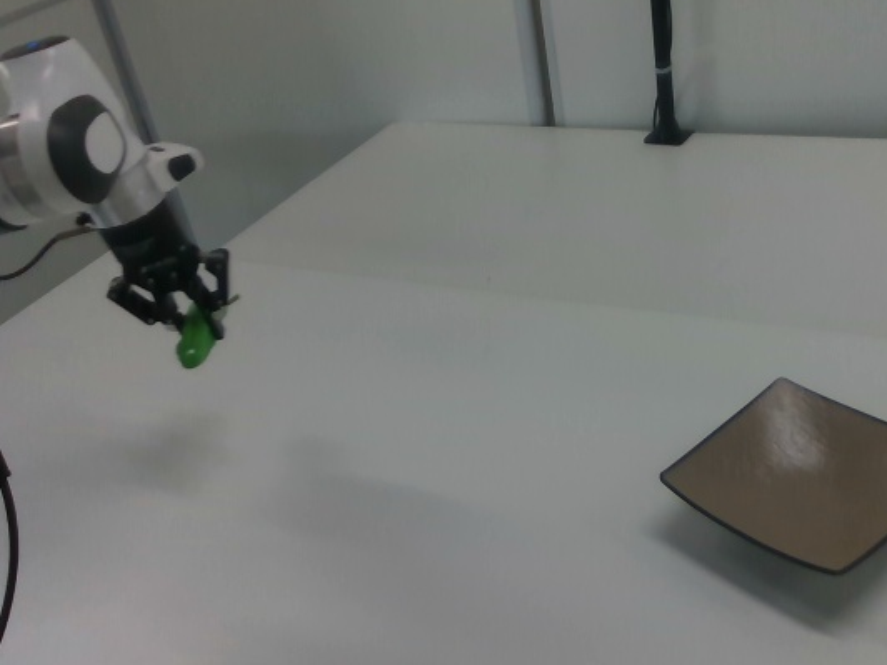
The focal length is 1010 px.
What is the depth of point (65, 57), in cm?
92.1
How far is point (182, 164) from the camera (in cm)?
104.7
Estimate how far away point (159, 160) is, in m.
1.02
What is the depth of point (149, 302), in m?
1.13
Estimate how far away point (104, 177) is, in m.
0.91
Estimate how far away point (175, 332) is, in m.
1.14
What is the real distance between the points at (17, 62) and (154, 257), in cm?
22.6
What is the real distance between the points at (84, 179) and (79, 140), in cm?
3.3
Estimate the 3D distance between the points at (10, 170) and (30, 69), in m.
0.10
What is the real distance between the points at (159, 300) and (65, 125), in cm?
26.3
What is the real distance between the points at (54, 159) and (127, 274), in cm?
23.2
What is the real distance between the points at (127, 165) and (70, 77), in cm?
10.0
